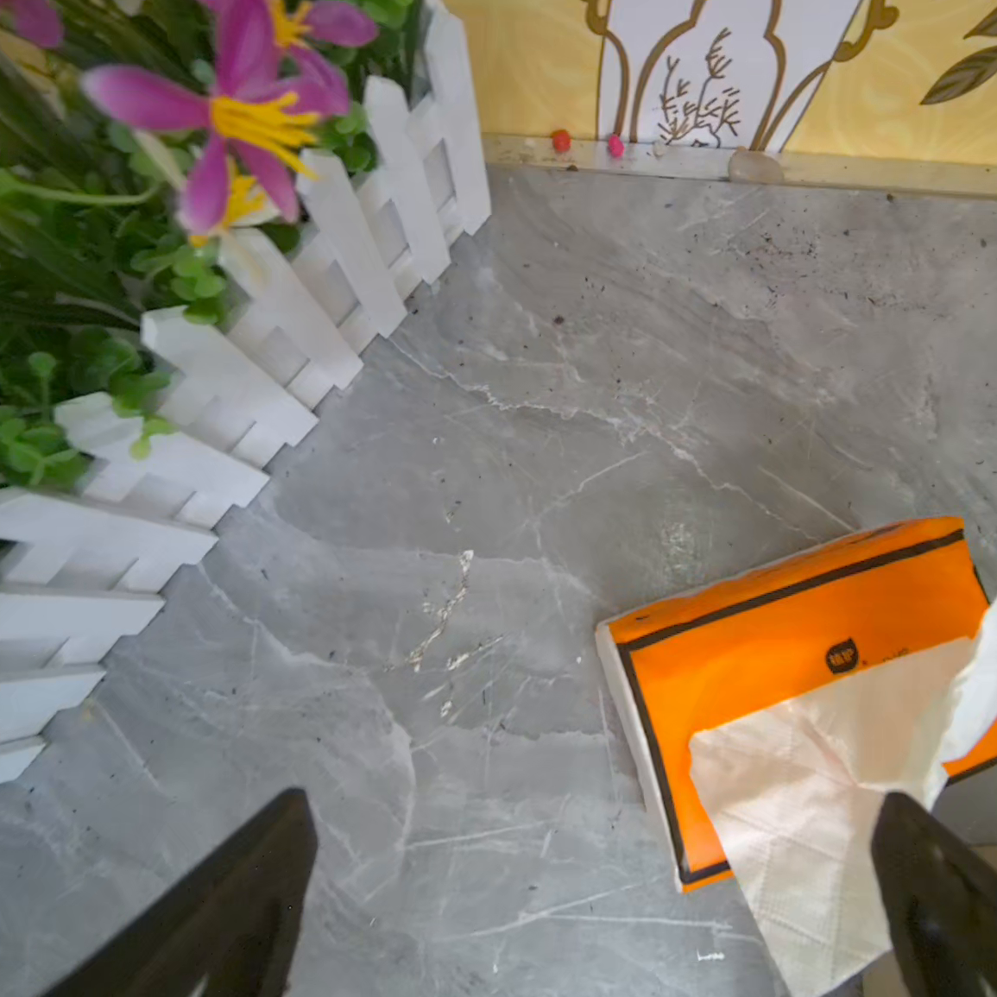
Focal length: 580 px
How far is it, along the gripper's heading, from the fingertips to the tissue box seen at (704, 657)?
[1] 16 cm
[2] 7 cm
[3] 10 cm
3
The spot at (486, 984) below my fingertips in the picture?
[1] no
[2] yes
2
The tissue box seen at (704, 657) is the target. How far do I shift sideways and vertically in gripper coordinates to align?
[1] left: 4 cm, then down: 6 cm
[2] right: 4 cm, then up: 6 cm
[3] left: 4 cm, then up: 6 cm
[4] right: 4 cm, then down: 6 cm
4
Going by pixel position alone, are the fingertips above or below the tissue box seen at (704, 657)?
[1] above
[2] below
2
